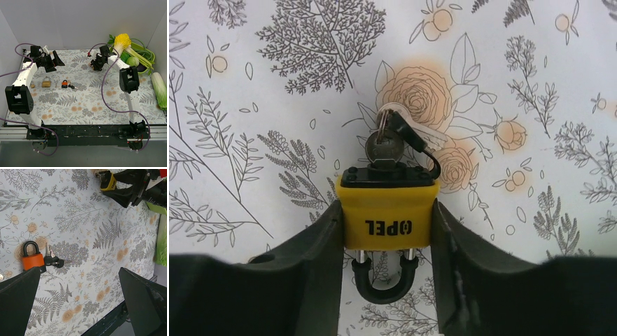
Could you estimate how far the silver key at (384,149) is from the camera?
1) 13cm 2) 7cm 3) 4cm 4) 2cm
1
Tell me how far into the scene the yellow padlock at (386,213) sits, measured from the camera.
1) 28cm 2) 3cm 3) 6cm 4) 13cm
4
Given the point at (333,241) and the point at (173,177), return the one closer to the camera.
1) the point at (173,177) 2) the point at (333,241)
2
